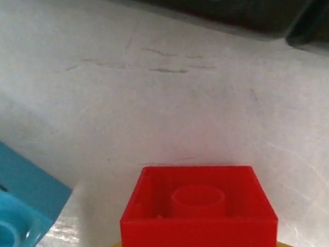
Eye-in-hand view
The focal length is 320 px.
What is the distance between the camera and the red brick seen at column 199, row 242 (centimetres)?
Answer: The camera is 6.2 centimetres from the red brick seen at column 199, row 242.
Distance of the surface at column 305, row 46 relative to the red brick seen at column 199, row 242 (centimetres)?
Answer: I get 4.4 centimetres.
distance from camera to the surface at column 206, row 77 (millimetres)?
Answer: 89 millimetres or so.
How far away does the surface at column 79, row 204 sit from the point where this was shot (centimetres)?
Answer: Approximately 9.5 centimetres.
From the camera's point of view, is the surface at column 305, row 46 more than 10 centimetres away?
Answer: No.
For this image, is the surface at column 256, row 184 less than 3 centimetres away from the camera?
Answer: No.
